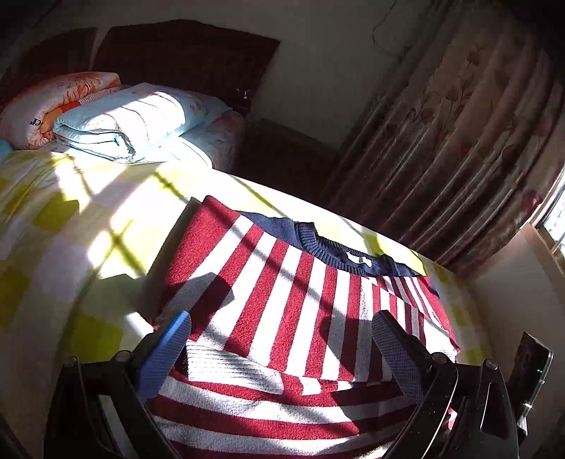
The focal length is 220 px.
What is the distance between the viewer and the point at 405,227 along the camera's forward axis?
0.758 meters

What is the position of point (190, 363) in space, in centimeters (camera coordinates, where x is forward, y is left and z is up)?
(11.1, 5.5, -7.3)

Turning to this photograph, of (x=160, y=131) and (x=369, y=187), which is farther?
(x=369, y=187)

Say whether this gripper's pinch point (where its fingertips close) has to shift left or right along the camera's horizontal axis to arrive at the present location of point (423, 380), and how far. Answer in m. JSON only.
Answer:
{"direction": "right", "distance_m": 0.051}

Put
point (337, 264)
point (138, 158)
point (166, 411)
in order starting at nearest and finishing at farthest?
point (166, 411) < point (337, 264) < point (138, 158)

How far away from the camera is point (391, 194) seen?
2.929ft

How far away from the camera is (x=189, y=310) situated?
0.134m

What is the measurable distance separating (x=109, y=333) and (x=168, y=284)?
6.1 centimetres

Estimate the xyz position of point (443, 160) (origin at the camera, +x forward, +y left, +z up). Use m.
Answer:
(0.589, -0.592, 0.304)

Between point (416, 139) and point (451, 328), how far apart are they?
33.66 inches

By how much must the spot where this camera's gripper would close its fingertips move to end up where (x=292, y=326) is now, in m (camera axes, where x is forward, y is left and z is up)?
(0.032, -0.010, -0.030)

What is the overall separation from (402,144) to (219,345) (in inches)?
44.27

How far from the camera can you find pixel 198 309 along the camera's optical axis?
13.8 cm

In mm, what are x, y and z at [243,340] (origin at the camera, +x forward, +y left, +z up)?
(138, 25, -66)

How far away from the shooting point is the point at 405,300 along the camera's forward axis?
25.5cm

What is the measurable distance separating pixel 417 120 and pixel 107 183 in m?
1.150

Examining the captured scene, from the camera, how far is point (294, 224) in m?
0.270

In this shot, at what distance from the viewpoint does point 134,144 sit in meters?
0.459

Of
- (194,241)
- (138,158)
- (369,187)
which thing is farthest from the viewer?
(369,187)

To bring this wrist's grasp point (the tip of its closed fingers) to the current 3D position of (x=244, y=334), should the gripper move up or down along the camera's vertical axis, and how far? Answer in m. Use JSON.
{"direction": "down", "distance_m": 0.028}

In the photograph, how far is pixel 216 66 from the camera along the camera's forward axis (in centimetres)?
100.3

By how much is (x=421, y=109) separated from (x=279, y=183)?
3.248 ft

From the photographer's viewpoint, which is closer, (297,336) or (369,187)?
(297,336)

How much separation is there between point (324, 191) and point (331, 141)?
393mm

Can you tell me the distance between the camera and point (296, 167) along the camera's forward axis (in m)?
1.327

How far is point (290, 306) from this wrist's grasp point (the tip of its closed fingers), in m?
0.048

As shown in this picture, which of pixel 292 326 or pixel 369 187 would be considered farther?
pixel 369 187
